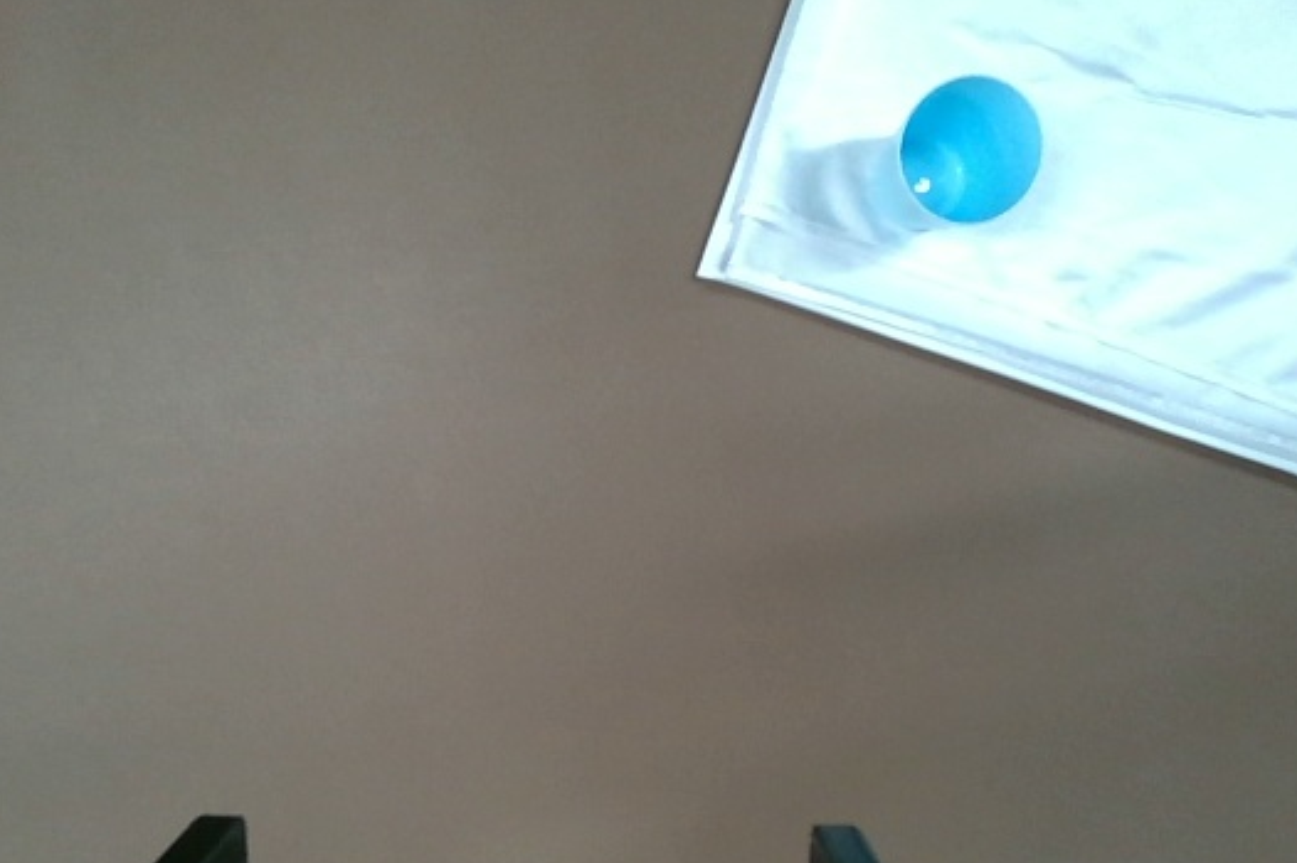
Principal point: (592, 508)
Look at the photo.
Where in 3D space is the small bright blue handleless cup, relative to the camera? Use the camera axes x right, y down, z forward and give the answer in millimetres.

(206, -195, 519)

